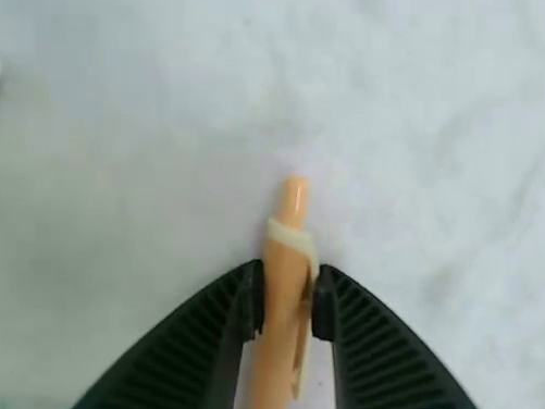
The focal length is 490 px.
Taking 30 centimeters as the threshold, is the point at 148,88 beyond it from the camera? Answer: No
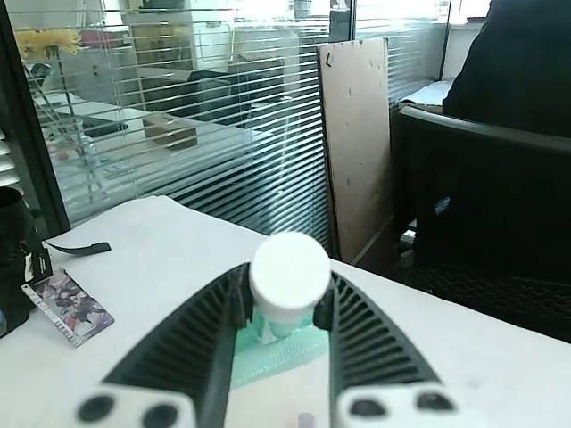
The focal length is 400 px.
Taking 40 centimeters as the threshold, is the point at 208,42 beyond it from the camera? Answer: Yes
